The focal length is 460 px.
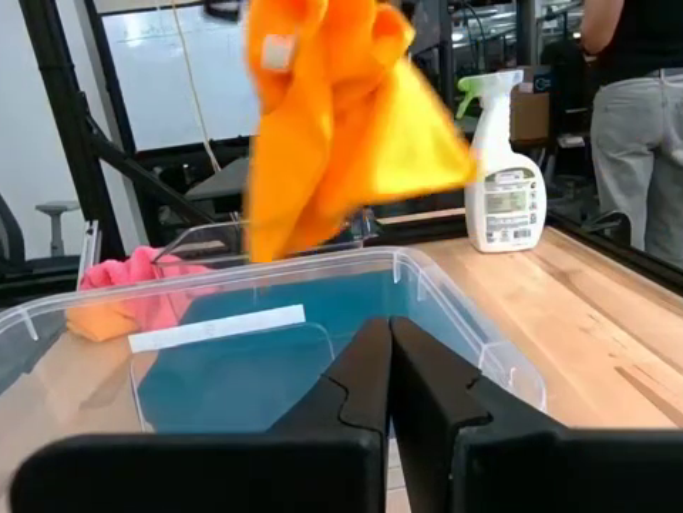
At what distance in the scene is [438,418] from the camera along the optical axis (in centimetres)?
6.5

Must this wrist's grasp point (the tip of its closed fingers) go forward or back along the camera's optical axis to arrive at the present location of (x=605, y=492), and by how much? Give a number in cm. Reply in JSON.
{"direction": "back", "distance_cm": 7.4}

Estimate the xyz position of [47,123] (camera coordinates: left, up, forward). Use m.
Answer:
(1.861, 0.843, 2.924)

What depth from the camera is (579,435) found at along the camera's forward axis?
0.036 metres

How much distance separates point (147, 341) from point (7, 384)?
7.3 cm

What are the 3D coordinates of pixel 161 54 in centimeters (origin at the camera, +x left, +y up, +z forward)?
(121.0, 135.4, 310.8)

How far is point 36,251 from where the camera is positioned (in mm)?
3072

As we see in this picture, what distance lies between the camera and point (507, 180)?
25.51 inches

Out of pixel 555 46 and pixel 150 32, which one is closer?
pixel 555 46

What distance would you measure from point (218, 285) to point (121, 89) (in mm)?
3415

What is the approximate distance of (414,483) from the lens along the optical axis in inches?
3.19

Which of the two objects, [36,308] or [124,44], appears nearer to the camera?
[36,308]

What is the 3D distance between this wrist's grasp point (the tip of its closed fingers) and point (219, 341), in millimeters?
201

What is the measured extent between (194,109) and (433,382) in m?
3.454

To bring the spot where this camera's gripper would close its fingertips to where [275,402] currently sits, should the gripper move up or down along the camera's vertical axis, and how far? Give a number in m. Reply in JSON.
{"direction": "down", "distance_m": 0.070}

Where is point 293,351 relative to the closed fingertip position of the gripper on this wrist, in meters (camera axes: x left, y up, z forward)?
(0.041, -0.040, 0.180)

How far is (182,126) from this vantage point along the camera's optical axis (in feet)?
10.622

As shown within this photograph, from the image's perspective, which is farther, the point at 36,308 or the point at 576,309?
the point at 576,309

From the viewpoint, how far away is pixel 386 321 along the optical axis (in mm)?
102

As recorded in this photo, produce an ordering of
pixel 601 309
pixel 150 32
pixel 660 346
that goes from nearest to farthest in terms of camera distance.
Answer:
pixel 660 346 → pixel 601 309 → pixel 150 32

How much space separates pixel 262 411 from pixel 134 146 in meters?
3.420

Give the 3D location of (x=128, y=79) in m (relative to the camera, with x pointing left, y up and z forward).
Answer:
(1.446, 1.204, 3.143)

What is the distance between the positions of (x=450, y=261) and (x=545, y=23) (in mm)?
3173

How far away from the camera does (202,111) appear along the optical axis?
3.207 m

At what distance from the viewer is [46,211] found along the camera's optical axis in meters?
2.254

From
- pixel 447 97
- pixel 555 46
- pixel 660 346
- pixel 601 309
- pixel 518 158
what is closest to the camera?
pixel 660 346
